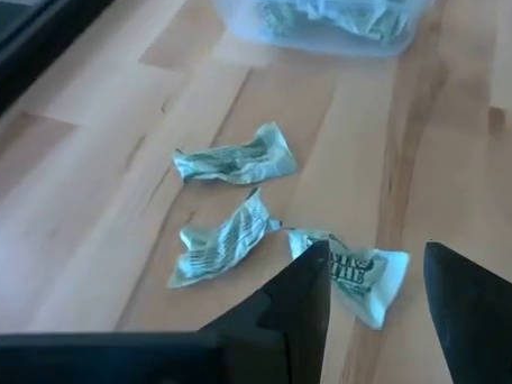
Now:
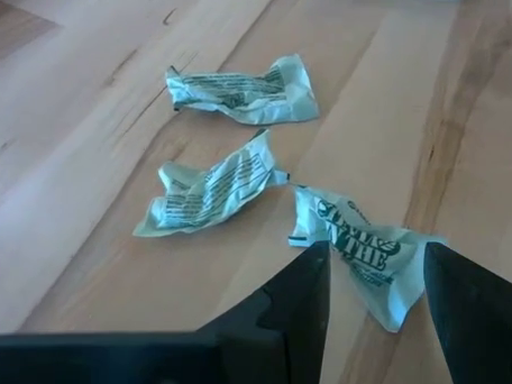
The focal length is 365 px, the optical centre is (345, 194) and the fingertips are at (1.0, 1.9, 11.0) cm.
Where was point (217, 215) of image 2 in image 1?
[230, 260]
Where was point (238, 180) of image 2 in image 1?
[243, 231]
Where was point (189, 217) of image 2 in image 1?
[209, 266]
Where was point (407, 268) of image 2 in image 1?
[382, 279]
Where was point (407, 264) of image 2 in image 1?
[381, 275]
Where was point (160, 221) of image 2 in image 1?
[187, 273]
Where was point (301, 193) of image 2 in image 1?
[292, 234]
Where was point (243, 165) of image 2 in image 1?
[245, 219]
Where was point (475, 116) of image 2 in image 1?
[422, 148]
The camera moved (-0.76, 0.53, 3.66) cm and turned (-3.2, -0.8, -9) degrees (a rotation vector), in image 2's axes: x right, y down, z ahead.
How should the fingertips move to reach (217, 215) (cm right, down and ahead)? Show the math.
Same point in image 1: (230, 260)
Lens distortion: small
Corrected for the turn = (230, 260) rotated by (3.2, 0.8, 9) degrees = (229, 221)
Shift in x = 229 - 217 = 12 px
Pixels from centre = 229 - 345 = -116 px
Depth = (focal length * move right - pixels from centre * move ahead) / shift = (365 * (-0.76) - (-116) * 3.66) / 12 = (-277.4 - (-424.56)) / 12 = 147.16 / 12 = 12.3 cm
Right of the camera = (x - centre x) * depth / focal length = (217 - 345) * 12.3 / 365 = -4.3 cm
Down from the camera = (y - centre y) * depth / focal length = (215 - 194) * 12.3 / 365 = 0.7 cm
Offset = (right, down, depth) - fingertips = (-4.3, 0.7, 12.3) - (1.0, 1.9, 11.0) = (-5.3, -1.2, 1.3) cm
Between the fingers? no
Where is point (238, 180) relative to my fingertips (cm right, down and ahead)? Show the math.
Same point in image 1: (243, 231)
Lens distortion: small
Corrected for the turn = (243, 231) rotated by (3.2, 0.8, 9) degrees = (246, 195)
Shift in y = 195 - 180 = 15 px
Pixels from centre = 195 - 194 = 1 px
Depth = (focal length * move down - pixels from centre * move ahead) / shift = (365 * 0.53 - 1 * 3.66) / 15 = (193.45 - 3.66) / 15 = 189.79 / 15 = 12.7 cm
Right of the camera = (x - centre x) * depth / focal length = (238 - 345) * 12.7 / 365 = -3.7 cm
Down from the camera = (y - centre y) * depth / focal length = (180 - 194) * 12.7 / 365 = -0.5 cm
Offset = (right, down, depth) - fingertips = (-3.7, -0.5, 12.7) - (1.0, 1.9, 11.0) = (-4.7, -2.4, 1.7) cm
Between the fingers? no
